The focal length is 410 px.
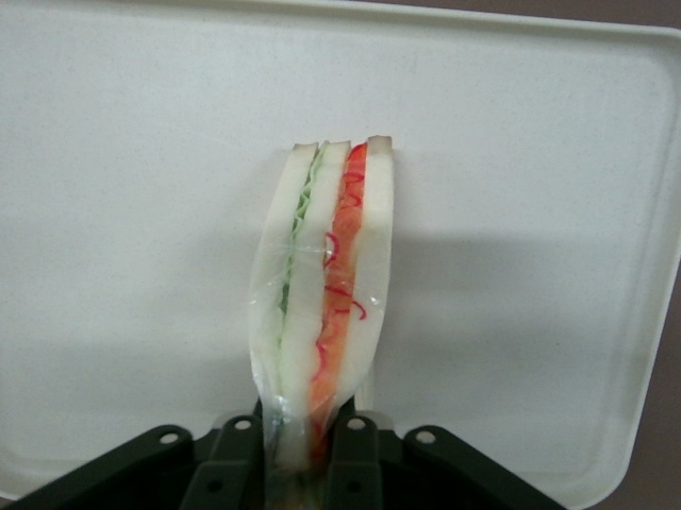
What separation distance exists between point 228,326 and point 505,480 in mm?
162

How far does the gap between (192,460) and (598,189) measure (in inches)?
8.49

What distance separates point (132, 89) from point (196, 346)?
5.22 inches

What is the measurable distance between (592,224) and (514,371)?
89mm

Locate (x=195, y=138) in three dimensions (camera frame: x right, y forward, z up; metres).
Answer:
(-0.072, 0.200, 0.059)

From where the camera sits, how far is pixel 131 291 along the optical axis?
0.707ft

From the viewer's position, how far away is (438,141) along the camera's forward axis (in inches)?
7.94

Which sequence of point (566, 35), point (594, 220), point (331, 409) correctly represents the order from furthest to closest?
point (594, 220) > point (566, 35) > point (331, 409)

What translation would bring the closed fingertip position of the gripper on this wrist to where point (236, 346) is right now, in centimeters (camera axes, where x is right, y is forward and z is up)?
(-4.6, 6.0, 0.5)

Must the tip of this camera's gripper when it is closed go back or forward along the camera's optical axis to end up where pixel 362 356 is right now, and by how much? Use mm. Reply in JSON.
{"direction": "back", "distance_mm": 34}

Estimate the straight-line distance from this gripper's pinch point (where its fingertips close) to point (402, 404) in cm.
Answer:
8.6

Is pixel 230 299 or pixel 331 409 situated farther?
pixel 230 299

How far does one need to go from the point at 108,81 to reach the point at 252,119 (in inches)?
2.73

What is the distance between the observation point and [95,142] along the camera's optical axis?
0.199m

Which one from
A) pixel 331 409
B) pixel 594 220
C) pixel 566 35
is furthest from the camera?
pixel 594 220

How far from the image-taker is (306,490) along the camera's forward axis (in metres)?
0.118

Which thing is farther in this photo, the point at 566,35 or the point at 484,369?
the point at 484,369

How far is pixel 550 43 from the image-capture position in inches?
7.57

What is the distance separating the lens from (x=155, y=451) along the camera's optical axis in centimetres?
10.4

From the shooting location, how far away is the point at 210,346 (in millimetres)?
223

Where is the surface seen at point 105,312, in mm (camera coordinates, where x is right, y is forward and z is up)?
(-126, 218, -28)

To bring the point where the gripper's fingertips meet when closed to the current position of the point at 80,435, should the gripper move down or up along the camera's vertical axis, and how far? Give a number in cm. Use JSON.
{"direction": "down", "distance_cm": 4.7}

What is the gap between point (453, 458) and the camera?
101mm

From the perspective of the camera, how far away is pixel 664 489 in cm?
25.0

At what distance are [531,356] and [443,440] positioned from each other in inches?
5.62

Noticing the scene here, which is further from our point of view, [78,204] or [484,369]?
[484,369]

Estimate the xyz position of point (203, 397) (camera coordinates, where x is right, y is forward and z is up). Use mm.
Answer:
(-78, 230, -77)
